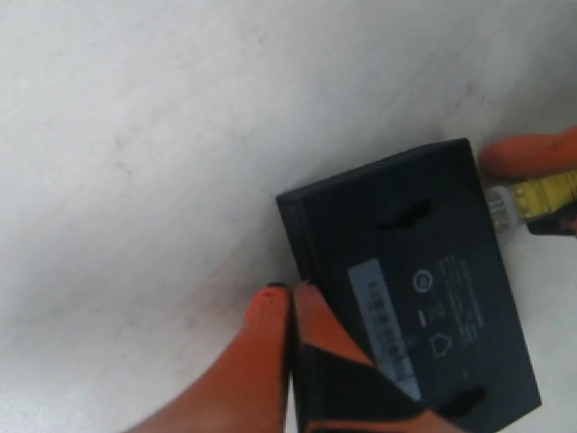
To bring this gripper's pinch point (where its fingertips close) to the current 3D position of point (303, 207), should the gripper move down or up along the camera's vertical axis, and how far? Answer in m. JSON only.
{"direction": "up", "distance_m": 0.029}

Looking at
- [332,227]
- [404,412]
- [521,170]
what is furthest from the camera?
[521,170]

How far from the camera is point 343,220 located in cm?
11.2

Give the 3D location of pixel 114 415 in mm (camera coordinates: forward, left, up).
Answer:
(116, 45, -57)

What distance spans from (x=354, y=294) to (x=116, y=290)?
0.203 feet

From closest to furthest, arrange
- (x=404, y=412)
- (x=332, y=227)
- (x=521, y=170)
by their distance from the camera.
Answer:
(x=404, y=412), (x=332, y=227), (x=521, y=170)

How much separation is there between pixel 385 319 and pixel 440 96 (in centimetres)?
7.6

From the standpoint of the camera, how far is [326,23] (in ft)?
0.441

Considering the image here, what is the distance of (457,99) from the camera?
148 millimetres

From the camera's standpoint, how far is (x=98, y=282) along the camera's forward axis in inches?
4.55

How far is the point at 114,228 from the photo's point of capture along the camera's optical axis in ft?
0.383

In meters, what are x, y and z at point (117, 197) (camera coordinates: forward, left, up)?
(0.117, 0.045, 0.000)

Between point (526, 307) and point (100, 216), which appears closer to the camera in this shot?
point (100, 216)

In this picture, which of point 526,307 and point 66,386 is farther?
point 526,307

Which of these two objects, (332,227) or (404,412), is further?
(332,227)

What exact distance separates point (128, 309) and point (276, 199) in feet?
0.163

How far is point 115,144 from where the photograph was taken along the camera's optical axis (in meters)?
0.117

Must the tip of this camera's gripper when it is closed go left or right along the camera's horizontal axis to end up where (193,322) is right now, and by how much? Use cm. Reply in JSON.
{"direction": "left", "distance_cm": 2.8}

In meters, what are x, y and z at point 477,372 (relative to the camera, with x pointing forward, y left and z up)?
(0.123, -0.052, -0.048)

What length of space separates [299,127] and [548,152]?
0.071 metres

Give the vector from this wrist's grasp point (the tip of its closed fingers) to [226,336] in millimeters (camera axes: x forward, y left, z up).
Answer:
(5, 19, -7)

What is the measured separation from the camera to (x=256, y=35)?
0.420ft

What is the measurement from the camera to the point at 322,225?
0.110m

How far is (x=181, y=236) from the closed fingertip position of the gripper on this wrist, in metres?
0.037

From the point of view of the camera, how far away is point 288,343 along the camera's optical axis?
0.097 metres

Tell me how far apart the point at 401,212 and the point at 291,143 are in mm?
38
